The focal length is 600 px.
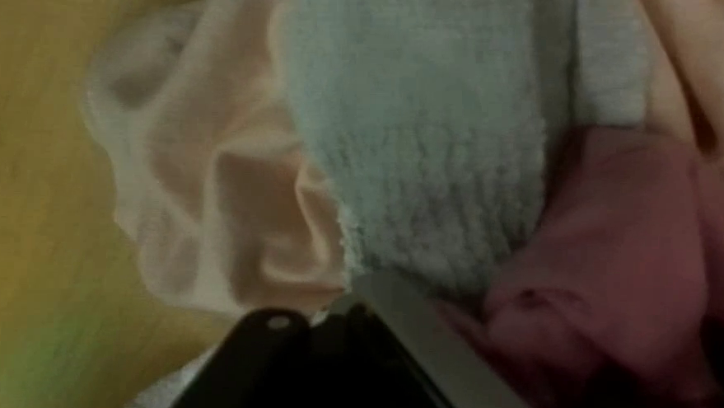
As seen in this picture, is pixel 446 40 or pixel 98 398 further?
pixel 98 398

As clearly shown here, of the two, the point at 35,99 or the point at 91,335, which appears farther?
the point at 91,335

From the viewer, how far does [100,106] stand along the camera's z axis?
17.8 centimetres

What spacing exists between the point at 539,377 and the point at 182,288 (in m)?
0.12

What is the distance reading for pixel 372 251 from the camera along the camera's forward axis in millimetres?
140

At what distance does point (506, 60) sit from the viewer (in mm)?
122

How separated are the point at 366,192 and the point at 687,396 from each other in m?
0.07

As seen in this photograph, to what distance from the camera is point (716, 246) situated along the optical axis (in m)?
0.12

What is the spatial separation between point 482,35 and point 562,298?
0.180 ft

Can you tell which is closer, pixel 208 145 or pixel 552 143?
pixel 552 143

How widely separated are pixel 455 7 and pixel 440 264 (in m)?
0.06

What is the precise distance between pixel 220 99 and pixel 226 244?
40 millimetres

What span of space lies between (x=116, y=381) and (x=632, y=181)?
0.664 feet

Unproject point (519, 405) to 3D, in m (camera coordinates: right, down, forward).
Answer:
(0.022, 0.028, 0.084)

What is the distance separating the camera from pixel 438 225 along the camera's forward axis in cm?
13.4

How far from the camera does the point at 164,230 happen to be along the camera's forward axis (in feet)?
0.61

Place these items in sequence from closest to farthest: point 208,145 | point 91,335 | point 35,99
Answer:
point 208,145
point 35,99
point 91,335

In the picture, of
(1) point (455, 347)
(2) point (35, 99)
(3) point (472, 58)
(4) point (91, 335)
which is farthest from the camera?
(4) point (91, 335)

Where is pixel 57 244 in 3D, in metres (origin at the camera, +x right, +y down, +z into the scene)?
(-0.105, 0.014, 0.216)

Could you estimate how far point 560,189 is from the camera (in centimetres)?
12.7

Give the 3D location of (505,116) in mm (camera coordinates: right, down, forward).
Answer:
(30, -18, 125)

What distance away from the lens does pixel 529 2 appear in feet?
0.39

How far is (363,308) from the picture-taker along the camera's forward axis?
125 mm
